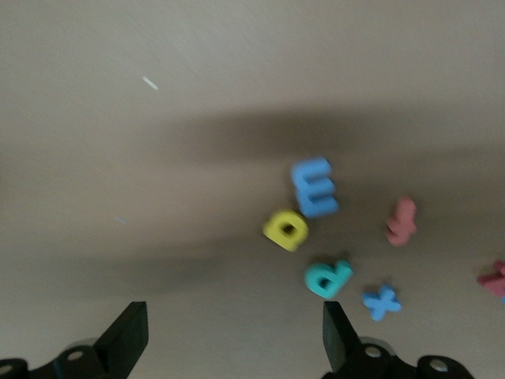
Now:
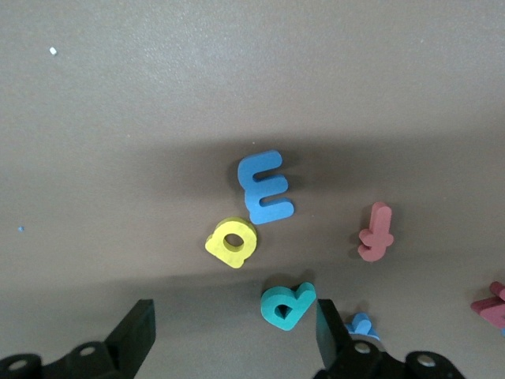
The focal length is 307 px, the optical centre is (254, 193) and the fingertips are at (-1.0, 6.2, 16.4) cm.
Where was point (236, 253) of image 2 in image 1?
[289, 239]
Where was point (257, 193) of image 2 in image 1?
[308, 191]
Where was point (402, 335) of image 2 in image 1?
[419, 302]
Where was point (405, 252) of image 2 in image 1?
[425, 237]
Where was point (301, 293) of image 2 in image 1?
[339, 269]
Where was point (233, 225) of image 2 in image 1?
[288, 216]
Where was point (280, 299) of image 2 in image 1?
[321, 273]
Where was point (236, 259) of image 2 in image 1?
[289, 244]
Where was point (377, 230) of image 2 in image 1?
[403, 221]
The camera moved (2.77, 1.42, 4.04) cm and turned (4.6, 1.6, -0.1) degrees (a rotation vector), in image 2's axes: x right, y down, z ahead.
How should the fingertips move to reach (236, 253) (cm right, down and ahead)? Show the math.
In image 1: (289, 239)
Lens distortion: small
Corrected for the turn = (289, 239) rotated by (-4.6, -1.6, 0.1) degrees = (281, 264)
Disparity in x = 281 - 236 = 45 px
Pixels from centre = 281 - 254 = 27 px
Depth = (focal length * move right - pixels from centre * move ahead) / disparity = (307 * 2.77 - 27 * 4.04) / 45 = (850.39 - 109.08) / 45 = 741.31 / 45 = 16.5 cm
Right of the camera = (x - centre x) * depth / focal length = (236 - 254) * 16.5 / 307 = -1.0 cm
Down from the camera = (y - centre y) * depth / focal length = (253 - 193) * 16.5 / 307 = 3.2 cm
Offset = (right, down, depth) - fingertips = (-1.0, 3.2, 16.5) - (-1.0, 6.2, 16.4) = (0.0, -3.0, 0.1) cm
If I closed now, would that point be between the fingertips? no
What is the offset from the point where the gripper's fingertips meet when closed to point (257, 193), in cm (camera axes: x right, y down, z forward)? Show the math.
In image 1: (308, 191)
Lens distortion: small
Corrected for the turn = (308, 191) rotated by (-4.6, -1.6, 0.1) degrees = (299, 216)
Disparity in x = 299 - 257 = 42 px
Pixels from centre = 299 - 254 = 45 px
Depth = (focal length * move right - pixels from centre * move ahead) / disparity = (307 * 2.77 - 45 * 4.04) / 42 = (850.39 - 181.8) / 42 = 668.59 / 42 = 15.9 cm
Right of the camera = (x - centre x) * depth / focal length = (257 - 254) * 15.9 / 307 = 0.2 cm
Down from the camera = (y - centre y) * depth / focal length = (193 - 193) * 15.9 / 307 = 0.0 cm
Offset = (right, down, depth) - fingertips = (0.2, 0.0, 15.9) - (-1.0, 6.2, 16.4) = (1.2, -6.2, -0.5) cm
If I closed now, would that point be between the fingertips? no
